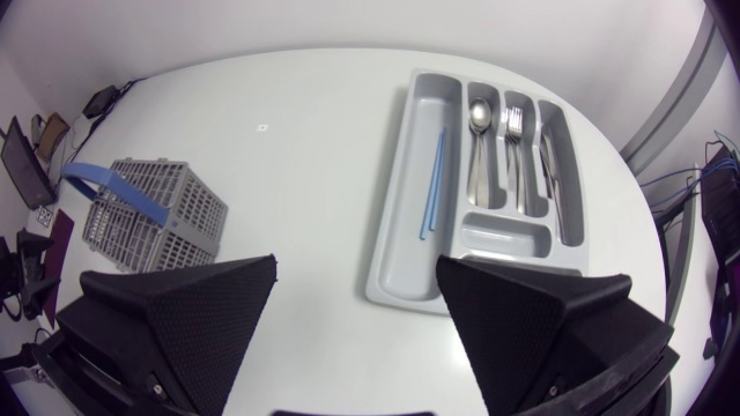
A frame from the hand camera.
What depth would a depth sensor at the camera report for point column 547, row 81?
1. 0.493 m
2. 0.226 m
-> 1.
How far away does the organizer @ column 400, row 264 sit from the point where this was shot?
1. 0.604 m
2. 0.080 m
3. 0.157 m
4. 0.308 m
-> 4.
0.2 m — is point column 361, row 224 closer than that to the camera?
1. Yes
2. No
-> 2.
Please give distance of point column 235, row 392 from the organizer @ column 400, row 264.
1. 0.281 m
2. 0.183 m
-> 1.
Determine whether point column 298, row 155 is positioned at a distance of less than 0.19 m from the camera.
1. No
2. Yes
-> 1.
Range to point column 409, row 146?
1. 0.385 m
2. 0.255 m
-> 1.
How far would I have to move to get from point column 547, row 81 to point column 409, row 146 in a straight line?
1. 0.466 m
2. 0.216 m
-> 1.
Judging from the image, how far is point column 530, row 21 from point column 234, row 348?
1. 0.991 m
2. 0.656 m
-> 2.
